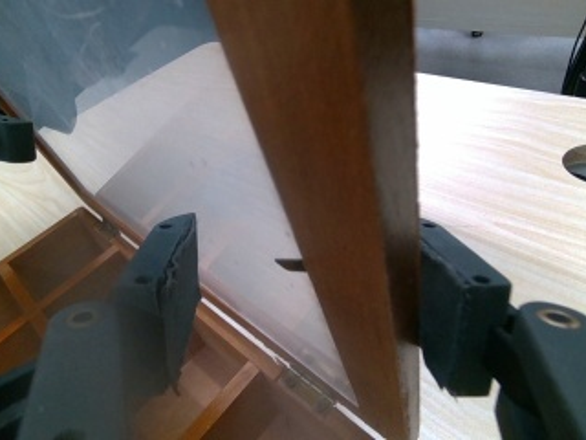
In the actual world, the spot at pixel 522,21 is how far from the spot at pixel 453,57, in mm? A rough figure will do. About 291 mm.
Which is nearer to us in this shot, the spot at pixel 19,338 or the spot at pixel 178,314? The spot at pixel 178,314.
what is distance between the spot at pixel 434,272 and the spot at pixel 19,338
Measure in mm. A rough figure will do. About 231 mm.
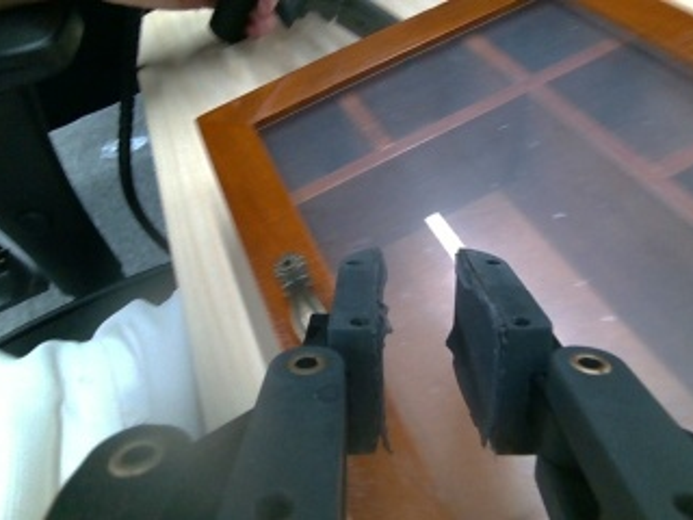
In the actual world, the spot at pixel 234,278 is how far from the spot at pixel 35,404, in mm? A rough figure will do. About 141 mm.
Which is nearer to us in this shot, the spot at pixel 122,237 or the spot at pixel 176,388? The spot at pixel 176,388.
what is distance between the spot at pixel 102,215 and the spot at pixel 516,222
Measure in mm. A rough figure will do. About 1488 mm.
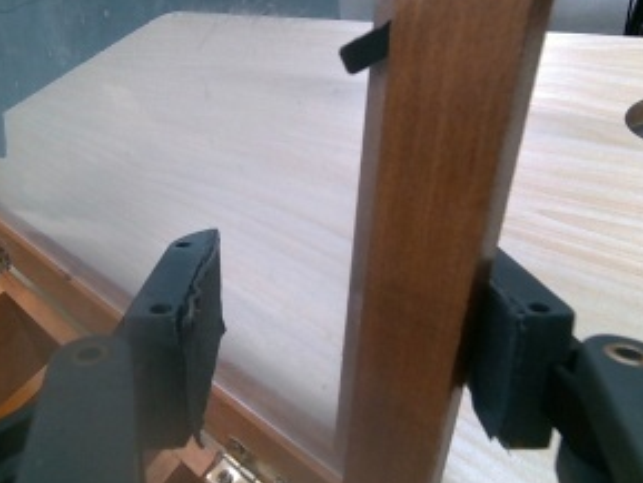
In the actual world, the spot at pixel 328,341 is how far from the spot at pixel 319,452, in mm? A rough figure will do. About 26 mm.
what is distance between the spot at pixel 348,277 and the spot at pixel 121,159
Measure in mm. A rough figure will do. About 80 mm.
